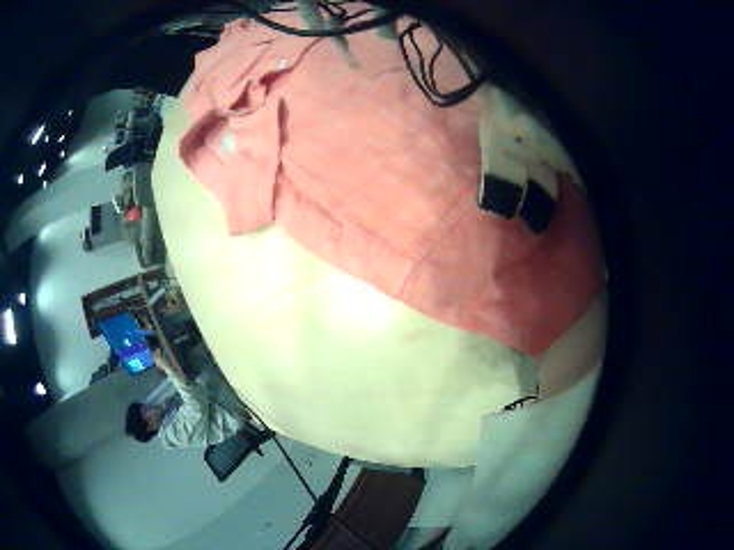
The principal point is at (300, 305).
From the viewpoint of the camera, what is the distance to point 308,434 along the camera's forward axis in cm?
23.2

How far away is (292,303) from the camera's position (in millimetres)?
146

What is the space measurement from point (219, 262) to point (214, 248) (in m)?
0.02

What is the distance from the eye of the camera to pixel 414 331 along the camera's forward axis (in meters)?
0.09

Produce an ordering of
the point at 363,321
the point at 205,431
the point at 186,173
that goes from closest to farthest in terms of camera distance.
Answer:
the point at 363,321, the point at 186,173, the point at 205,431

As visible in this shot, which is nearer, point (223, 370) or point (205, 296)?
point (205, 296)

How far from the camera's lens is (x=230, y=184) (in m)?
0.13

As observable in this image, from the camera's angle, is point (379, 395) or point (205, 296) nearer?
point (379, 395)

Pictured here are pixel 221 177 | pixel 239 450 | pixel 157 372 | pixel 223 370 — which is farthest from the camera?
pixel 157 372

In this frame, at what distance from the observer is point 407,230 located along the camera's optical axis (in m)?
0.08

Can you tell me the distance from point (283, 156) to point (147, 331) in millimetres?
1319

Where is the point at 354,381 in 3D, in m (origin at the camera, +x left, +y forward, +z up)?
(-0.046, 0.136, -0.066)

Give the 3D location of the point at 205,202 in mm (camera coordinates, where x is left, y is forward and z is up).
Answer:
(117, 175, 127)

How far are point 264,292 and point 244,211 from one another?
76 millimetres

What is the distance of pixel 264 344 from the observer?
0.654 ft

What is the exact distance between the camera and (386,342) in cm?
10.7

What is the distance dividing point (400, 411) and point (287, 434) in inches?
10.20

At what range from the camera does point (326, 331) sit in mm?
134

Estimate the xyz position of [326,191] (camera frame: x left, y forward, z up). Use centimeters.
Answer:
(-1.6, 9.2, 6.9)

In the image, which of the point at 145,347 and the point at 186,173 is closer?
the point at 186,173

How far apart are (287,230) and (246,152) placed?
0.08 meters

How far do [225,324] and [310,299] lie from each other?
0.17m

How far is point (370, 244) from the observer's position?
3.54 inches
